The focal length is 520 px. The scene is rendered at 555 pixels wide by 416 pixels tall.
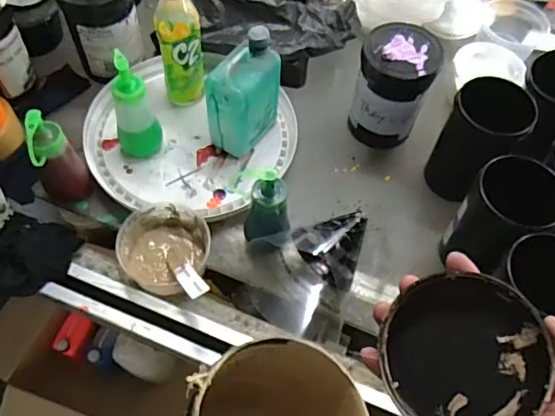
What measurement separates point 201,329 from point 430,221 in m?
0.36

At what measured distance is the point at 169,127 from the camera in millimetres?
809

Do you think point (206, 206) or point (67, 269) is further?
point (206, 206)

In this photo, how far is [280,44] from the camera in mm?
799

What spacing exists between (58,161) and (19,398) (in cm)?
80.9

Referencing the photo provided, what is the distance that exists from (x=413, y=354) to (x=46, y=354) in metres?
1.13

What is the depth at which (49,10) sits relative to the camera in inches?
31.44

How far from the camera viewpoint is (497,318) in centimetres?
35.3

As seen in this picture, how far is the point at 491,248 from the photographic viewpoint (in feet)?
2.10

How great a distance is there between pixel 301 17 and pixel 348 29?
95mm

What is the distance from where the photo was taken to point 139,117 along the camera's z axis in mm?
701

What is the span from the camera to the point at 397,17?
0.87m

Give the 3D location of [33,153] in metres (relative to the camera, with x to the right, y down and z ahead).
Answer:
(-0.291, -0.065, 0.624)

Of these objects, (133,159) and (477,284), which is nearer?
(477,284)

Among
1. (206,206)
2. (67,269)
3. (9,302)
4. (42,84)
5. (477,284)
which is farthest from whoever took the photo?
(9,302)

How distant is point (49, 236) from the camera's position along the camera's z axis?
66.2 centimetres

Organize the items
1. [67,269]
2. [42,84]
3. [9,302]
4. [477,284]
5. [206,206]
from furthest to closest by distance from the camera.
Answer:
[9,302]
[42,84]
[206,206]
[67,269]
[477,284]

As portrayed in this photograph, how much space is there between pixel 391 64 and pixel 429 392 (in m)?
0.46

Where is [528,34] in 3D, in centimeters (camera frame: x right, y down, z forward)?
(44.7, -31.0, 93.0)

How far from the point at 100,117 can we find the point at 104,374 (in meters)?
0.74

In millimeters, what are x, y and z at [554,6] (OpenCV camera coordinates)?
(512, -372, 963)

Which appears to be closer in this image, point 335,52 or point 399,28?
point 399,28

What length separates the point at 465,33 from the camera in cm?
91.8
